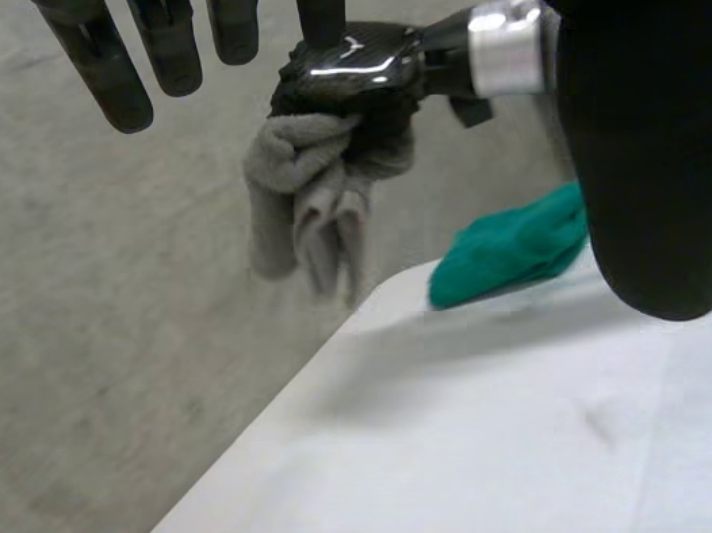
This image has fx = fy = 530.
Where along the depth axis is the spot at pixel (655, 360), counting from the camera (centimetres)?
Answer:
39.4
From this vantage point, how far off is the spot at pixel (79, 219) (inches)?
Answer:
26.0
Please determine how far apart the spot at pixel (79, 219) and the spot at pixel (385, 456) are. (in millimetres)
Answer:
478
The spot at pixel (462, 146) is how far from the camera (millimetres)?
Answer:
1293
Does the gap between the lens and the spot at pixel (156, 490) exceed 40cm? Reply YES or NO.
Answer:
YES
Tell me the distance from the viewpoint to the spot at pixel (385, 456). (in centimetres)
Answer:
47.9
